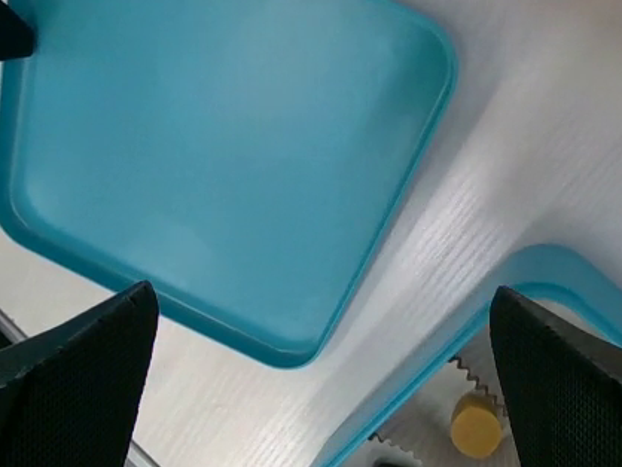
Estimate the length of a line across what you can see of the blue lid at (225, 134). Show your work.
True size ≈ 17.8 cm
Opposite edges: (39, 48), (393, 212)
Apparent size = √((393 − 39)² + (212 − 48)²) = 390 px
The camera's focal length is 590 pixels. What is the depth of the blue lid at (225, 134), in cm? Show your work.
Distance = focal length × true size ÷ apparent size = 590 × 17.8 ÷ 390 = 26.9 cm
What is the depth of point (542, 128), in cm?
23.4
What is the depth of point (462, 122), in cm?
24.5
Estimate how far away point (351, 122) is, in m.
0.259
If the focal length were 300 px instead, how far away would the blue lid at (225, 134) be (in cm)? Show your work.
Distance = focal length × true size ÷ apparent size = 300 × 17.8 ÷ 390 = 13.7 cm
